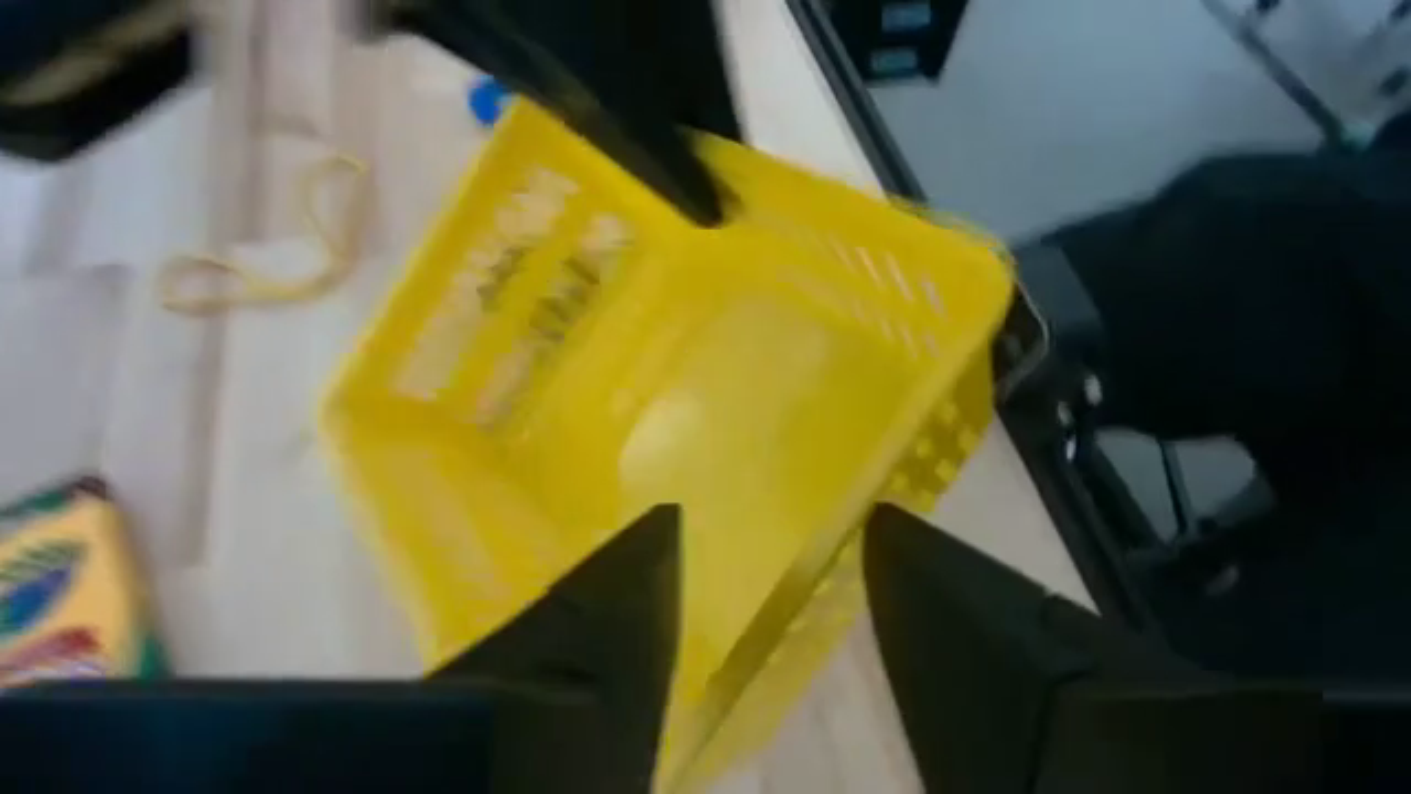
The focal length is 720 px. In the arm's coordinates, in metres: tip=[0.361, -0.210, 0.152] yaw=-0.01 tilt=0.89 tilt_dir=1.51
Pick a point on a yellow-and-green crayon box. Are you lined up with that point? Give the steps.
Yellow-and-green crayon box: at (76, 618)
Where the gripper would land if lowered straight down: (712, 696)
Offset right in the picture ≈ -0.210 m
Offset up in the picture ≈ 0.020 m
Picture right, in the arm's axes = (cos(yaw), sin(yaw)) = (cos(-0.01), sin(-0.01)) = (1.000, -0.010)
Picture up, in the arm's axes = (-sin(yaw), cos(yaw)) = (0.010, 1.000)
Move = offset right × picture right + offset up × picture up = -0.210 × (1.000, -0.010) + 0.020 × (0.010, 1.000) = (-0.210, 0.022) m
Goal = tip + move = (0.361, -0.210) + (-0.210, 0.022) = (0.151, -0.188) m
Length of the move = √((-0.210)² + 0.022²) = 0.211 m
Lined up (within 0.02 m)? 0.211 ≥ 0.02, so no
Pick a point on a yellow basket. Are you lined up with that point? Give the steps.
Yellow basket: at (620, 360)
Where the gripper would land if lowered straight down: (712, 696)
Offset right in the picture ≈ -0.033 m
Offset up in the picture ≈ 0.079 m
Picture right, in the arm's axes = (cos(yaw), sin(yaw)) = (cos(-0.01), sin(-0.01)) = (1.000, -0.010)
Picture up, in the arm's axes = (-sin(yaw), cos(yaw)) = (0.010, 1.000)
Move = offset right × picture right + offset up × picture up = -0.033 × (1.000, -0.010) + 0.079 × (0.010, 1.000) = (-0.032, 0.079) m
Goal = tip + move = (0.361, -0.210) + (-0.032, 0.079) = (0.329, -0.131) m
Length of the move = √((-0.032)² + 0.079²) = 0.085 m
Lined up (within 0.02 m)? 0.085 ≥ 0.02, so no
